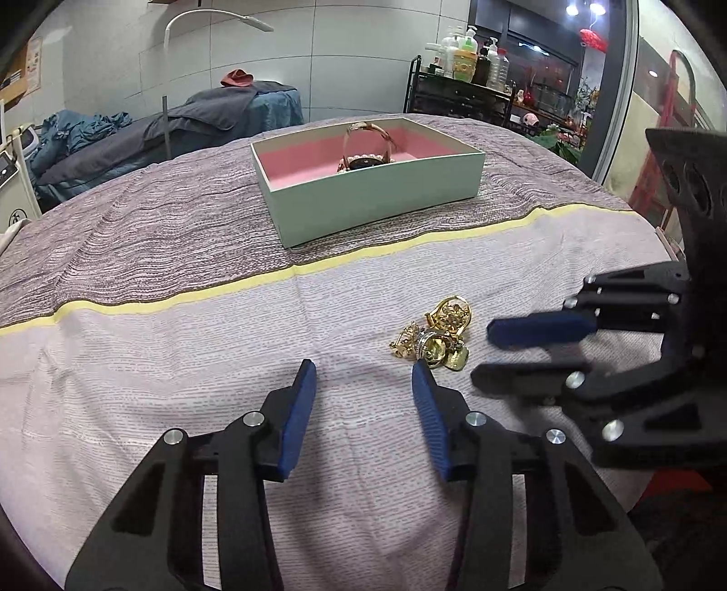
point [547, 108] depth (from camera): 117.4 inches
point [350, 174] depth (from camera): 7.1 inches
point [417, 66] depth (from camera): 25.7 inches
